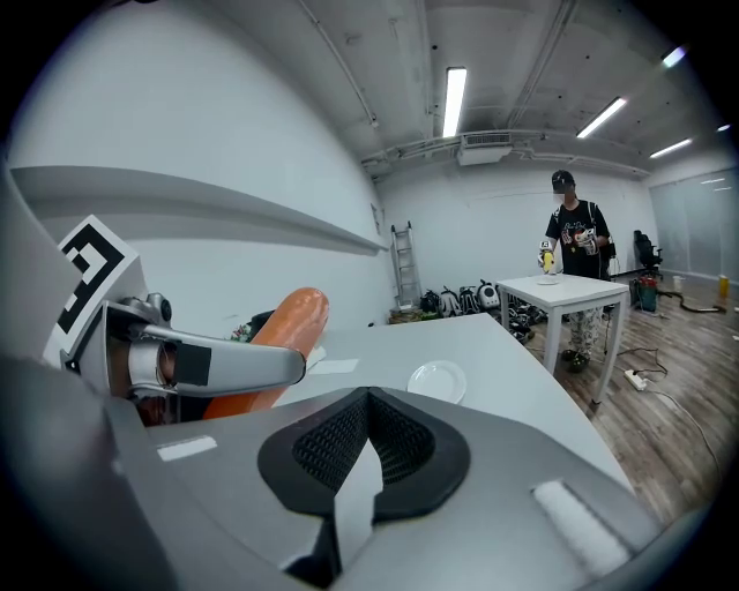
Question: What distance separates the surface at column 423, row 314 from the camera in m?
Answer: 2.64 metres.

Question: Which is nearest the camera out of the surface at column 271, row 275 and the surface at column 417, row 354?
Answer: The surface at column 417, row 354.

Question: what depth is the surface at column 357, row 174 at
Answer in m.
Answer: 2.13 metres.

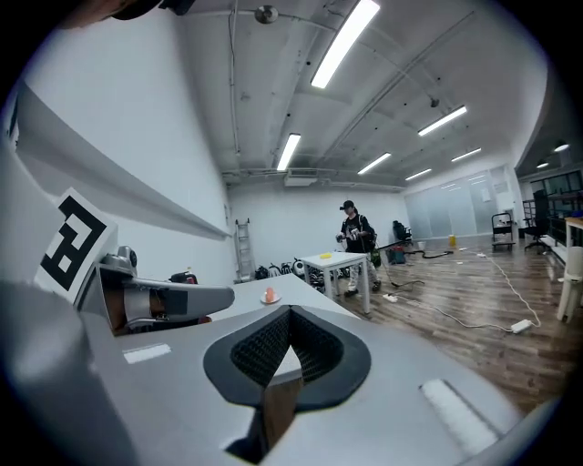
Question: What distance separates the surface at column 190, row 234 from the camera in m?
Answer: 1.33 metres.

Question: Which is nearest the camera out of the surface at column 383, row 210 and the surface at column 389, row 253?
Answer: The surface at column 389, row 253.

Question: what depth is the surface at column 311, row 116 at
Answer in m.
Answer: 2.15 metres.

